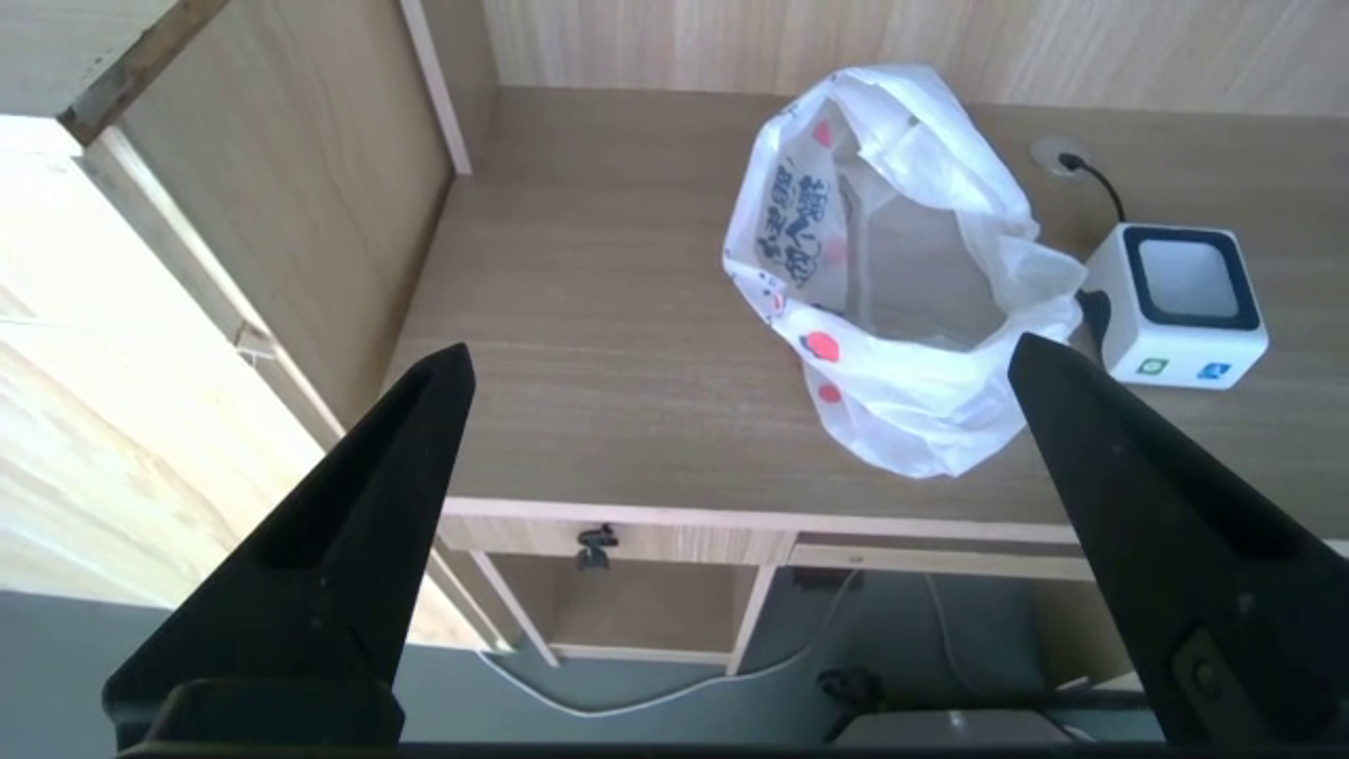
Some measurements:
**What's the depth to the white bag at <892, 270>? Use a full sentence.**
From where the picture was taken, the white bag at <892, 270> is about 59.2 cm away.

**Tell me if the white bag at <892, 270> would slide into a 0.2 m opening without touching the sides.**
No

